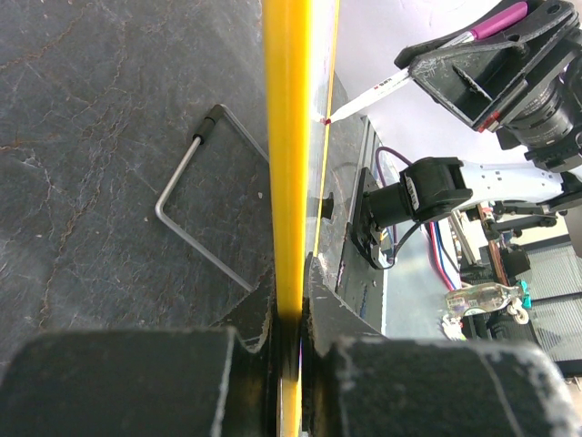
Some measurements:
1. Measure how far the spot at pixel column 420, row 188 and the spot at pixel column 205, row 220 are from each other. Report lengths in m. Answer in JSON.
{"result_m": 0.342}
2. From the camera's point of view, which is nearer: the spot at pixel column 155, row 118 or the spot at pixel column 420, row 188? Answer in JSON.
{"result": "spot at pixel column 155, row 118"}
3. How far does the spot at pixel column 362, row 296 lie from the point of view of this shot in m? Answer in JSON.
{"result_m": 0.473}
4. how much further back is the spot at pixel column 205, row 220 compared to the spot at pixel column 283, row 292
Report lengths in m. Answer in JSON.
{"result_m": 0.186}
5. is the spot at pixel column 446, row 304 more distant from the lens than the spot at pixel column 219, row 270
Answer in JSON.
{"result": true}
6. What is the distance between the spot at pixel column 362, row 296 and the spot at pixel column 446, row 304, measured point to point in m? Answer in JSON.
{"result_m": 0.515}
